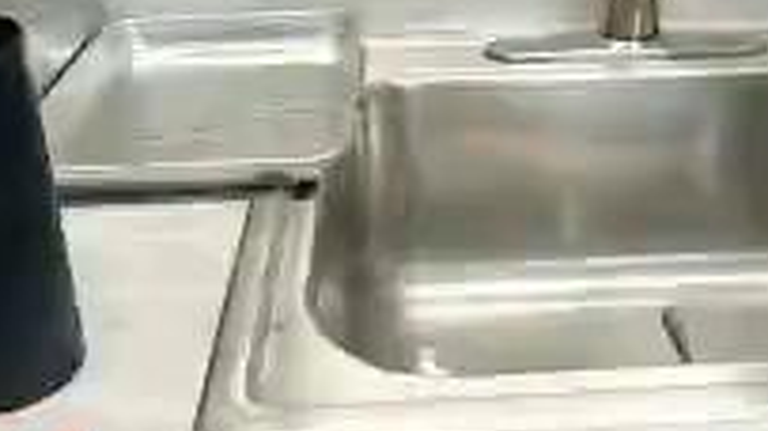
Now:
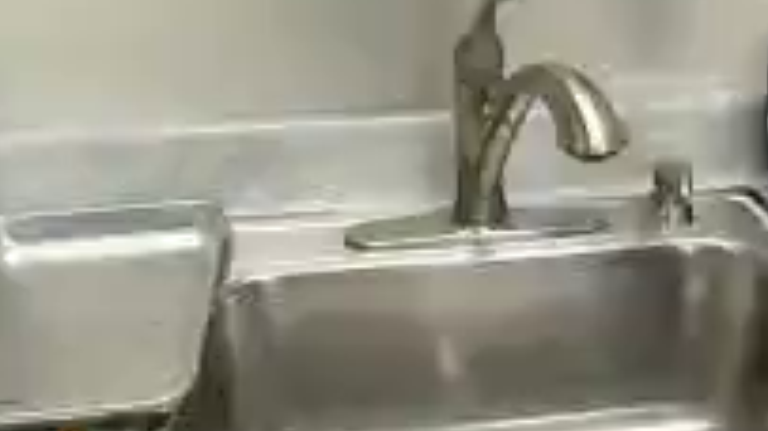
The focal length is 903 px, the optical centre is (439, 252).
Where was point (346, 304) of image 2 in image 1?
[489, 118]
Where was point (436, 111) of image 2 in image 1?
out of view
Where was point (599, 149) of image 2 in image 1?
out of view
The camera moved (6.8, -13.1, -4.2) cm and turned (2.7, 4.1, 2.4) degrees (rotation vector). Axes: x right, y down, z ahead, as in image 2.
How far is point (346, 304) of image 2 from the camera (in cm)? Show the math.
In image 1: (489, 118)
Lens distortion: small
Corrected for the turn = (489, 118) rotated by (-2.7, -4.1, -2.4) degrees = (420, 161)
Shift in y = 161 - 304 = -143 px
Pixels from centre = 161 - 252 = -91 px
Depth = (focal length * move down - pixels from centre * move ahead) / shift = (903 * (-13.1) - (-91) * (-4.2)) / (-143) = (-11829.3 - 382.2) / (-143) = -12211.5 / (-143) = 85.4 cm
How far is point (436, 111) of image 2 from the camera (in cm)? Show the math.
In image 1: out of view, so can't triangulate
Depth ≈ 93.3 cm
